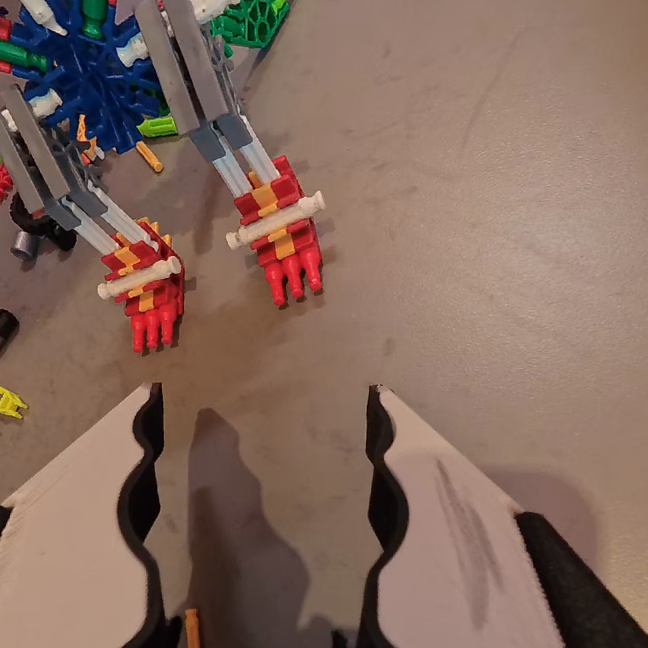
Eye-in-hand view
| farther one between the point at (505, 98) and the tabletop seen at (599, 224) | the point at (505, 98) |
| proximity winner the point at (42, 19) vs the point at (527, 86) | the point at (42, 19) |
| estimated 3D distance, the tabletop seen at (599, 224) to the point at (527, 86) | 5.5 centimetres |
